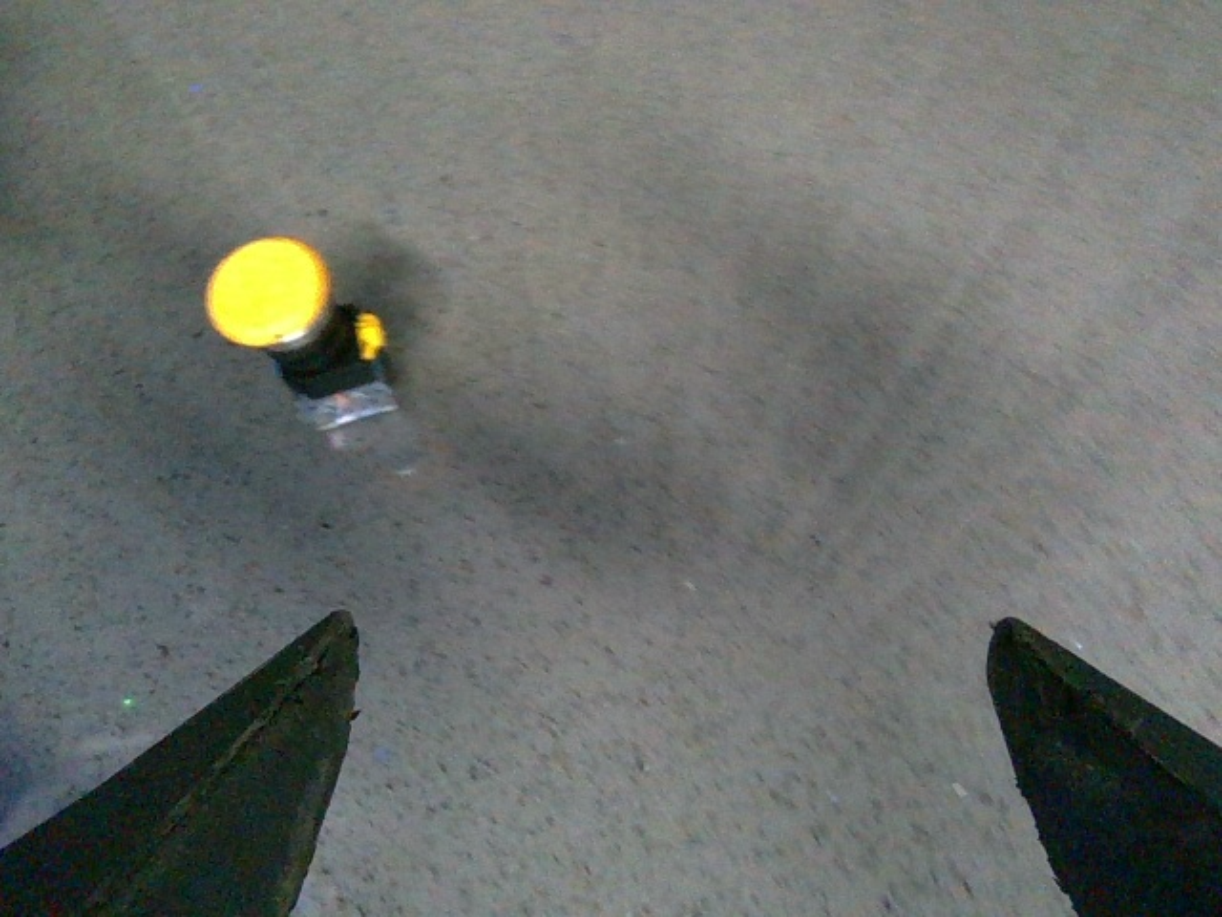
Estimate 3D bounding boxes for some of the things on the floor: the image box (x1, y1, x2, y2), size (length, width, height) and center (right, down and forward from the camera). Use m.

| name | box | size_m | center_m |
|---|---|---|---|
| clear bottle with yellow cap | [206, 237, 418, 474] | [0.056, 0.040, 0.070] | [-0.098, -0.035, 0.268] |

